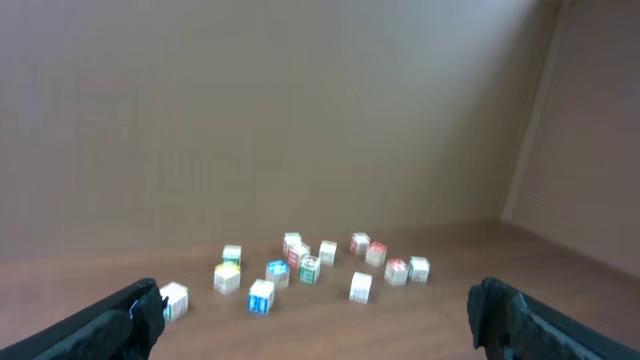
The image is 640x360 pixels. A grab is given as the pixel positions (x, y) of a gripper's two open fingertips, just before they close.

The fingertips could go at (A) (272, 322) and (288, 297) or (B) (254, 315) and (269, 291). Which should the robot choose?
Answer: B

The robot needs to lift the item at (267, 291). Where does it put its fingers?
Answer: [[245, 298], [277, 306]]

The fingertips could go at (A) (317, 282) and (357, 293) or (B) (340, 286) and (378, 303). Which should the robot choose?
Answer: B

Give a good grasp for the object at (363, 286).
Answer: [[345, 288], [374, 296]]

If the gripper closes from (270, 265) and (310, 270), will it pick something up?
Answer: No

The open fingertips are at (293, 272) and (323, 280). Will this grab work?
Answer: Yes

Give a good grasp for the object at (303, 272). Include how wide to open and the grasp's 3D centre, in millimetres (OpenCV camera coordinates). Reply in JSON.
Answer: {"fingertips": [[295, 271], [322, 278]], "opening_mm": 50, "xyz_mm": [-20, 166, 571]}

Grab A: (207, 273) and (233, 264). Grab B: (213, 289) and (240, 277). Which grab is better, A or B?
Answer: B

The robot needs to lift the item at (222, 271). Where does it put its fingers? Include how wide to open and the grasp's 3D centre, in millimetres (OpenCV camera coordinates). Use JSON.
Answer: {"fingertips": [[211, 292], [242, 275]], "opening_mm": 63, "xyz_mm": [-149, 165, 519]}

